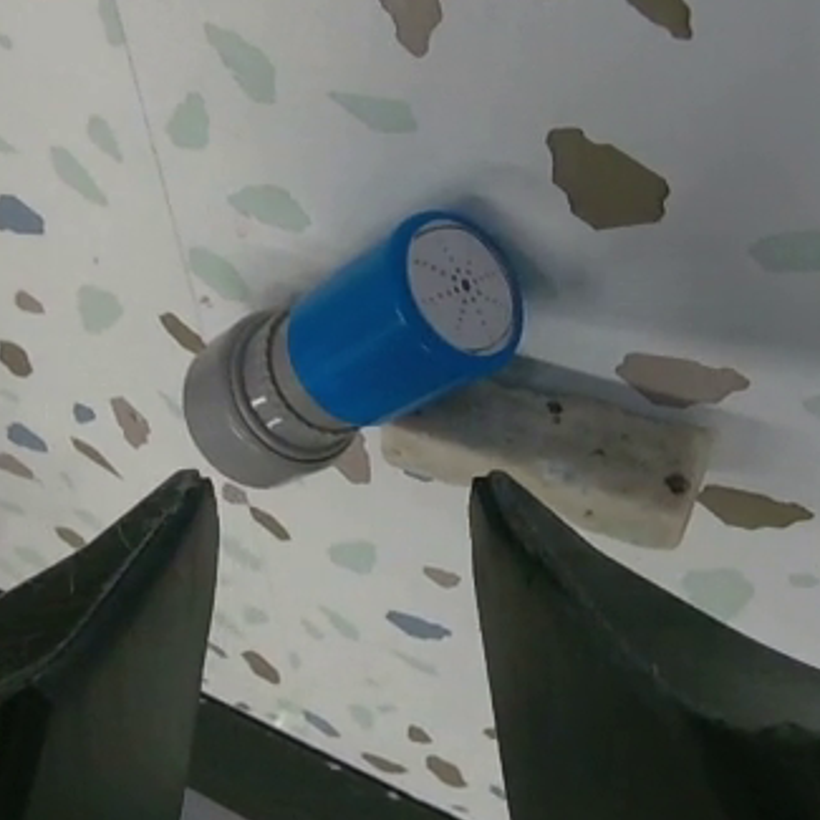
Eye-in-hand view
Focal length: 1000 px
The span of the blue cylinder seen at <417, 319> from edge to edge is 1.0 inches.
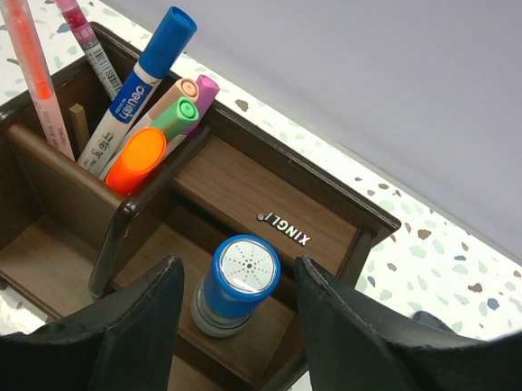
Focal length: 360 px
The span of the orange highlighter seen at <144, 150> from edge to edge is 0.6 inches.
